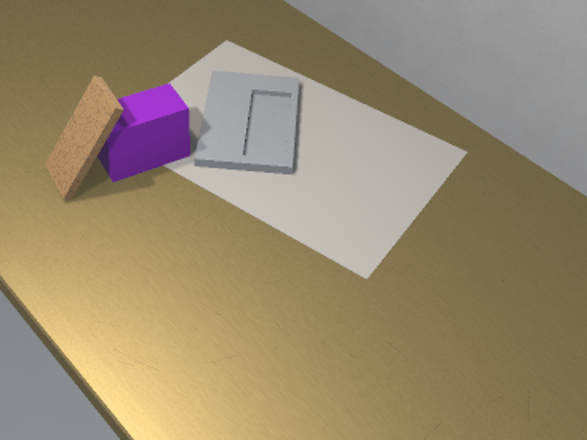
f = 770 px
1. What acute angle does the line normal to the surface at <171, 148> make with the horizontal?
0 deg.
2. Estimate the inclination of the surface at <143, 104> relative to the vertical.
90 deg.
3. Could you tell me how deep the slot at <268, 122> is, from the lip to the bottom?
6 mm.
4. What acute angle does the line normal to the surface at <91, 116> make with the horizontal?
35 deg.
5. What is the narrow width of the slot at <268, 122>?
44 mm.
